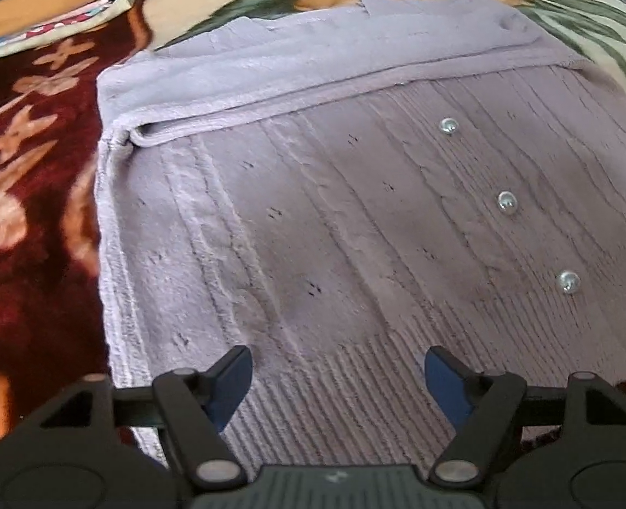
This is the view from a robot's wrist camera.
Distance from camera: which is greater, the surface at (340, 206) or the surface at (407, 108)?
The surface at (407, 108).

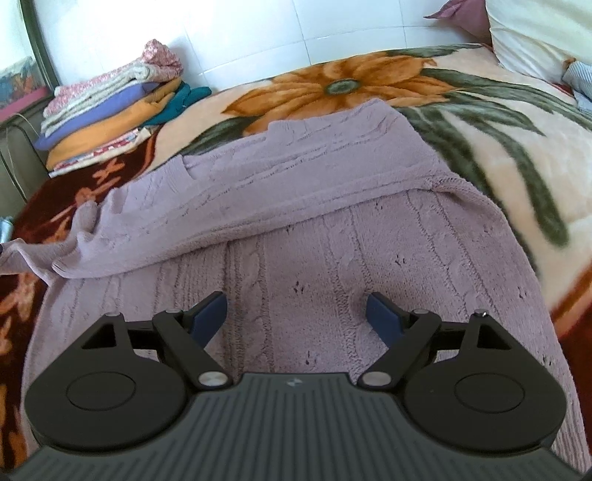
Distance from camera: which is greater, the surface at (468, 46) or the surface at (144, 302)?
The surface at (468, 46).

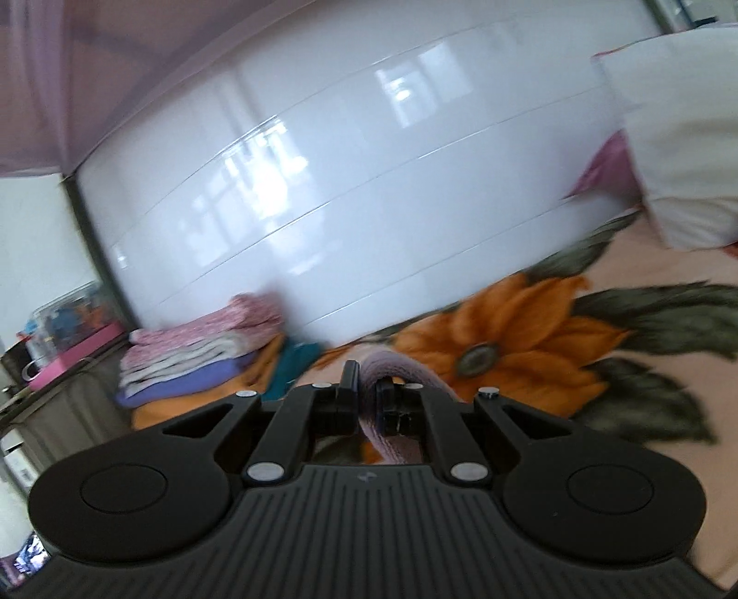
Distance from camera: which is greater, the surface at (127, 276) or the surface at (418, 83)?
The surface at (127, 276).

